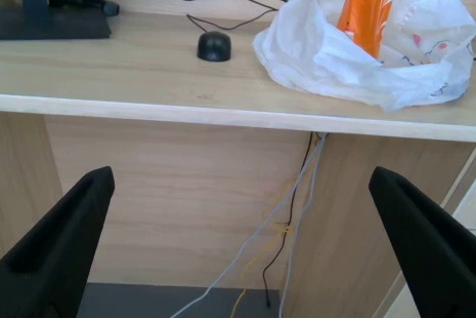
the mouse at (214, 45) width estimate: 1.9 inches
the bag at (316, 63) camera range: 13.5 inches
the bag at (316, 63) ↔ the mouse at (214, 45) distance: 7.7 inches
